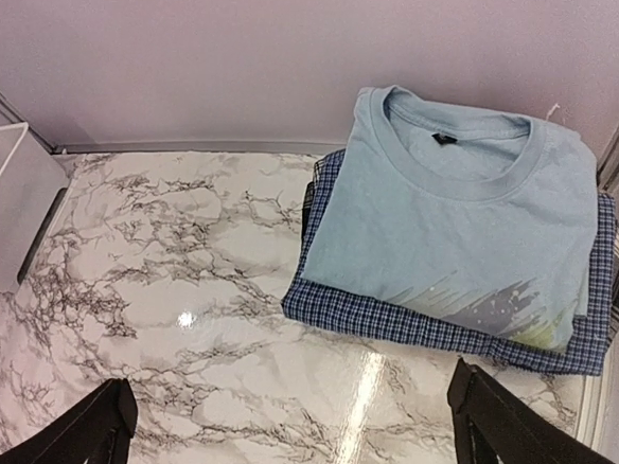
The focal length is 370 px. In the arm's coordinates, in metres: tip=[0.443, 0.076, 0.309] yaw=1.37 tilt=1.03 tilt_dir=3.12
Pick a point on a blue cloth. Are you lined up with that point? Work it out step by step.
Blue cloth: pixel (322, 306)
Where the gripper would land if lowered vertically: (369, 412)
Error right in the image ≈ -0.030 m
Error up in the image ≈ 0.101 m
Image right, in the arm's axes = (cos(yaw), sin(yaw)) = (cos(1.37), sin(1.37)) = (0.199, 0.980)
Image up, in the arm's axes = (-sin(yaw), cos(yaw)) = (-0.980, 0.199)
Move = error right * image right + error up * image up = -0.030 * (0.199, 0.980) + 0.101 * (-0.980, 0.199) = (-0.105, -0.009) m
Goal = tip + move = (0.443, 0.076) + (-0.105, -0.009) = (0.338, 0.067) m
Distance to move = sqrt((-0.105)^2 + (-0.009)^2) = 0.105 m
Lined up (within 0.02 m)? 0.105 >= 0.02, so no
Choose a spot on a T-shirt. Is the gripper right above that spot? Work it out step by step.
T-shirt: pixel (458, 220)
Where the gripper would land if lowered vertically: (369, 412)
Error right in the image ≈ 0.103 m
Error up in the image ≈ 0.144 m
Image right, in the arm's axes = (cos(yaw), sin(yaw)) = (cos(1.37), sin(1.37)) = (0.199, 0.980)
Image up, in the arm's axes = (-sin(yaw), cos(yaw)) = (-0.980, 0.199)
Move = error right * image right + error up * image up = 0.103 * (0.199, 0.980) + 0.144 * (-0.980, 0.199) = (-0.121, 0.130) m
Goal = tip + move = (0.443, 0.076) + (-0.121, 0.130) = (0.322, 0.206) m
Distance to move = sqrt((-0.121)^2 + 0.130^2) = 0.178 m
Lined up (within 0.02 m)? 0.178 >= 0.02, so no
